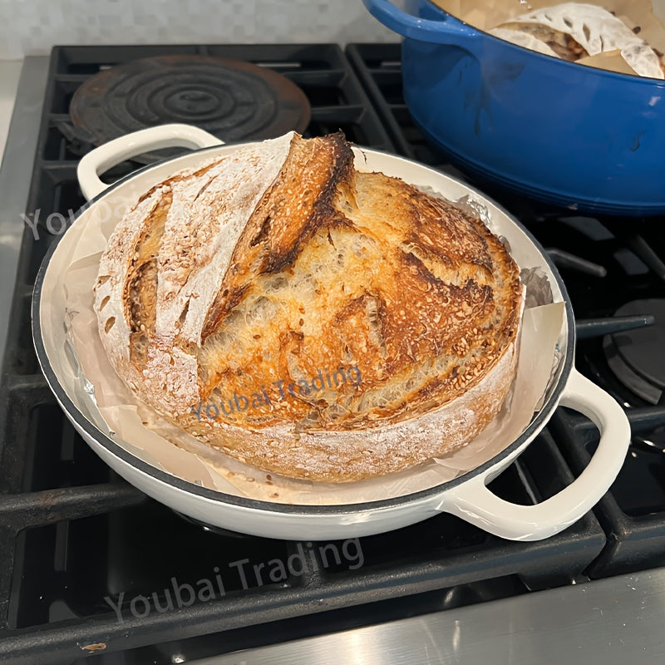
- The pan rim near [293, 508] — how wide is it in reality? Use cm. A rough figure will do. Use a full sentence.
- The estimated width of the pan rim near [293, 508] is 27 cm.
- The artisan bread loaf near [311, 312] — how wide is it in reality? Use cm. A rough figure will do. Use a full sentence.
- The estimated width of the artisan bread loaf near [311, 312] is 25 cm.
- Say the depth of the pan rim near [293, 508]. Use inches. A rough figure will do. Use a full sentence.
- The camera sees the pan rim near [293, 508] at a depth of 19 in.
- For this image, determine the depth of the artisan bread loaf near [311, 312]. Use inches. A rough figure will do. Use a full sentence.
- Measured from the camera, the artisan bread loaf near [311, 312] is 22 in away.
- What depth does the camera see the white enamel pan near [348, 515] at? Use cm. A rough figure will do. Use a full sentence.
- The camera sees the white enamel pan near [348, 515] at a depth of 49 cm.
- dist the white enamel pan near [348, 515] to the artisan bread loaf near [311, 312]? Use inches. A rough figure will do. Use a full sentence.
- The vector from the white enamel pan near [348, 515] to the artisan bread loaf near [311, 312] has a length of 5 in.
